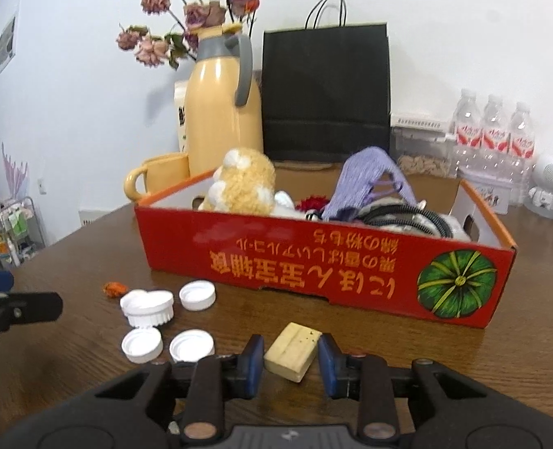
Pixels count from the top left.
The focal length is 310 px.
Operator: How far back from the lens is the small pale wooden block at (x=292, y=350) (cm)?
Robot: 13.6 cm, roughly.
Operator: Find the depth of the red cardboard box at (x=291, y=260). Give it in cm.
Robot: Estimated at 23.0 cm.
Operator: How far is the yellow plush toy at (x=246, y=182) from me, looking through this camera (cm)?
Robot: 25.4 cm.
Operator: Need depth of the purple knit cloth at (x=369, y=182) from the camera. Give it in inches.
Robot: It's about 8.3 in away.
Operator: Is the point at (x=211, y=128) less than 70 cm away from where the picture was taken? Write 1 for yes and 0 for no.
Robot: 1
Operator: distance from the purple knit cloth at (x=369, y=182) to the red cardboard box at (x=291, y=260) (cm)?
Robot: They're about 8.2 cm apart.
